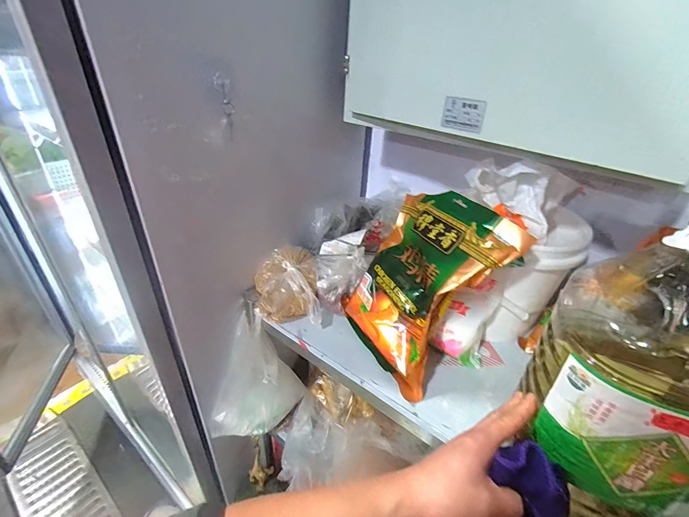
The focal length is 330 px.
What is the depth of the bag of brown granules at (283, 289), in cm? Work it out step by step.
Opposite edges: (287, 245), (287, 322)
Actual span: about 14.0 cm
Apparent span = 322 - 245 = 77 px
Depth = focal length * actual span / apparent span = 330 * 14.0 / 77 = 60.0 cm
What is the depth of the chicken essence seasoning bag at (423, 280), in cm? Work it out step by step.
Opposite edges: (524, 227), (402, 396)
Actual span: about 30.9 cm
Apparent span = sqrt((524 - 402)^2 + (396 - 227)^2) = 208 px
Depth = focal length * actual span / apparent span = 330 * 30.9 / 208 = 49.0 cm
